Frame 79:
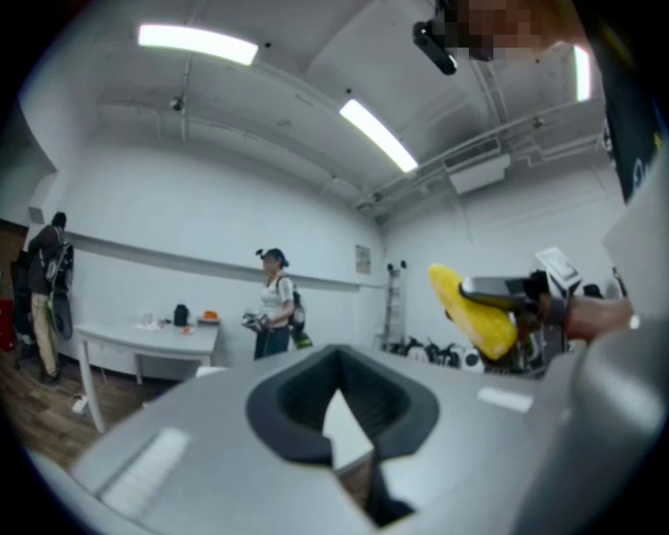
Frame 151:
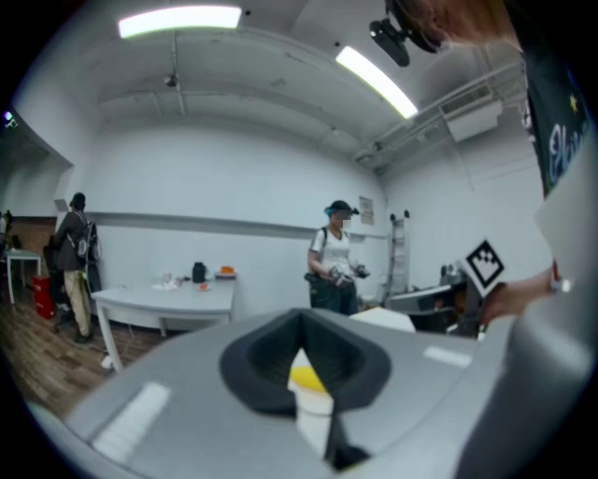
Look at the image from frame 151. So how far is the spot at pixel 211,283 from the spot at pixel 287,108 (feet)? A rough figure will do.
8ft
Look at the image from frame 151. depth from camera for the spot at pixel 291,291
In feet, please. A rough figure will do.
6ft
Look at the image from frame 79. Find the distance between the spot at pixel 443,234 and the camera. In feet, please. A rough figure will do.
8ft
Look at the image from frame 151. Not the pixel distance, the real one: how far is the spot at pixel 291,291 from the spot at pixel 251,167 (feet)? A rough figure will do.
6ft
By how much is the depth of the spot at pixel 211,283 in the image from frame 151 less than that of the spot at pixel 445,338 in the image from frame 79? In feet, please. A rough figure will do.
3ft
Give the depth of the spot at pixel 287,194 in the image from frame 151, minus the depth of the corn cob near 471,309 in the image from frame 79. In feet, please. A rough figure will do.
6ft
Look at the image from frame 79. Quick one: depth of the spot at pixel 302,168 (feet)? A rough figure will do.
8ft
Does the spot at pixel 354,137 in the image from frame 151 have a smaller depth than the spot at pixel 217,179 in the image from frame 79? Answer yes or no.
no
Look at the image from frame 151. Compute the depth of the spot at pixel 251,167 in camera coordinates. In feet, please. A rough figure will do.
6ft
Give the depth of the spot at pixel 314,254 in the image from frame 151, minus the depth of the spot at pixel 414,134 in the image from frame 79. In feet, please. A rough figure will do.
-2ft
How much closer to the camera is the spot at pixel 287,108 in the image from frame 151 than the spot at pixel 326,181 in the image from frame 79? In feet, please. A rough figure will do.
3ft
